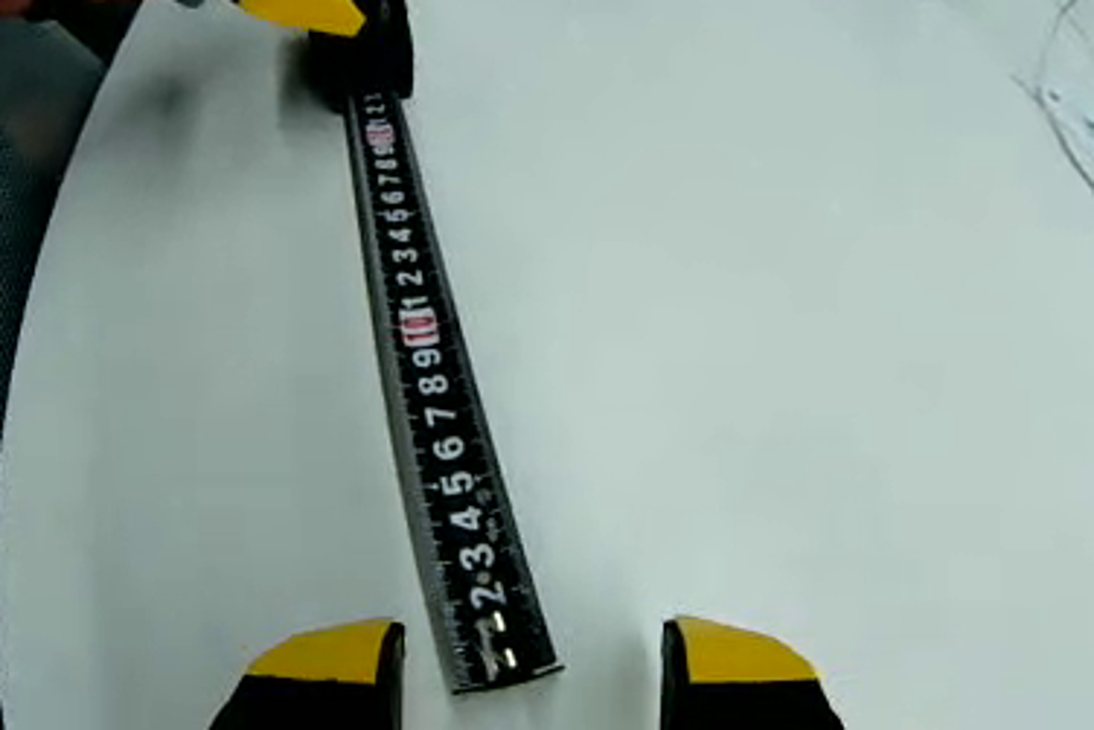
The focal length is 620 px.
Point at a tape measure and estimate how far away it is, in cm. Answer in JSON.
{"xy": [469, 551], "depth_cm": 14.3}
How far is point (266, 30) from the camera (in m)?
0.31
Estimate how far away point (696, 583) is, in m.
0.15
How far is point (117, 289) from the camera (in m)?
0.21
